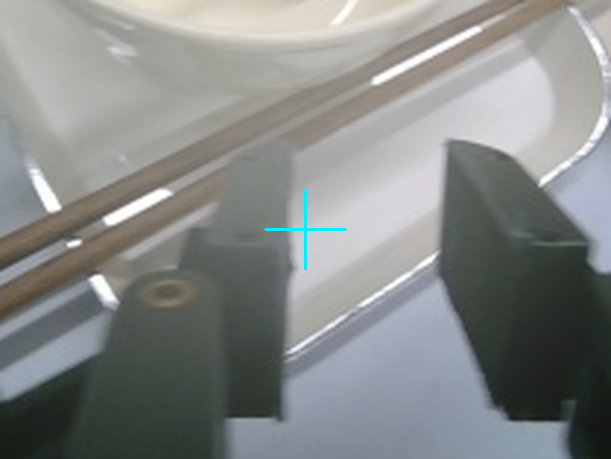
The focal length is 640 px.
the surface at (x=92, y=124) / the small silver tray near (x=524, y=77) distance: 0.127 m
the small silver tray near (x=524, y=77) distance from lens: 0.190 m
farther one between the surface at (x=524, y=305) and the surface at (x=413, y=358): the surface at (x=413, y=358)
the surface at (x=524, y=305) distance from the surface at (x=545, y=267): 0.005 m
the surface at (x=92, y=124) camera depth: 0.168 m
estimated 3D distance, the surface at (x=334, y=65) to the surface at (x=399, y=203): 0.056 m
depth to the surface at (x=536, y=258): 0.077 m
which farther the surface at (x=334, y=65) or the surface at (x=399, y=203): the surface at (x=399, y=203)
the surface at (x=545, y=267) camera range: 0.077 m
